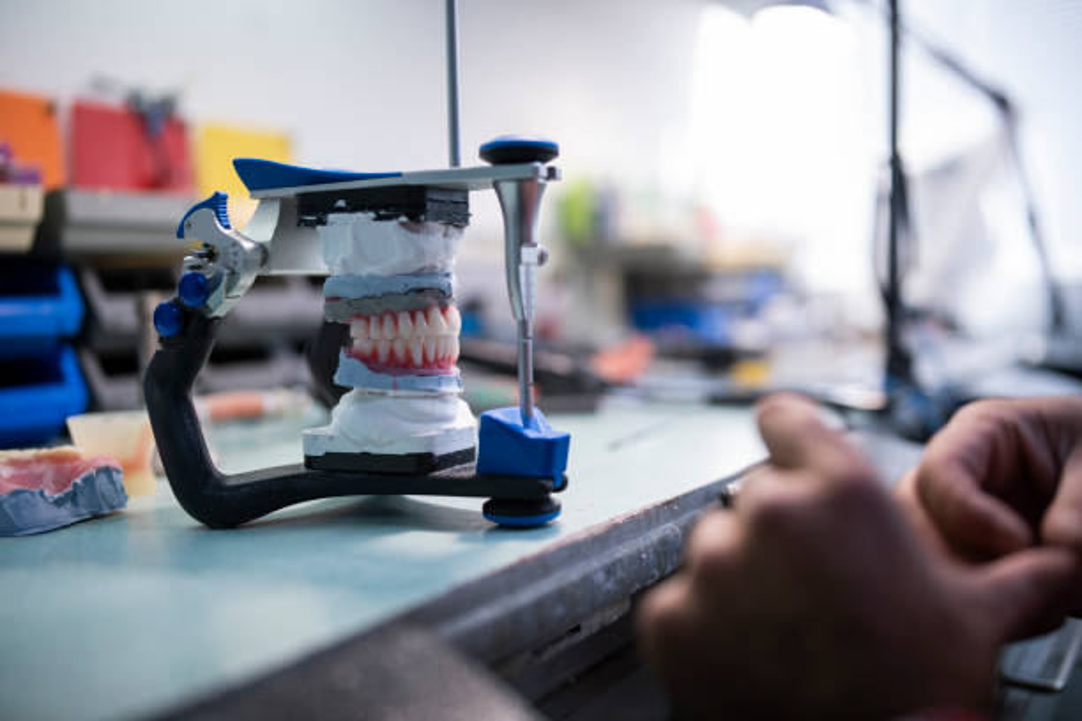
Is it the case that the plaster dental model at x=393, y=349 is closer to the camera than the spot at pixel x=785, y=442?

no

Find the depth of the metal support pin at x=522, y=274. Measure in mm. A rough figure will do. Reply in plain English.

I'd estimate 450 mm.

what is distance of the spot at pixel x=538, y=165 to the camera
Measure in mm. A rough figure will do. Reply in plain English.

Somewhere near 443 mm.

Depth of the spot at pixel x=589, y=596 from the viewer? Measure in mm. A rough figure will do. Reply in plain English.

Close to 427 mm.

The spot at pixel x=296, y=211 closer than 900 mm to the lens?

yes

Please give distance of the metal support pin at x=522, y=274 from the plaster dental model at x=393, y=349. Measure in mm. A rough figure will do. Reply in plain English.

Approximately 68 mm.

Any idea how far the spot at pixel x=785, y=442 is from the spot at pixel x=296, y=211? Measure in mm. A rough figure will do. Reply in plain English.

About 248 mm, straight-line.

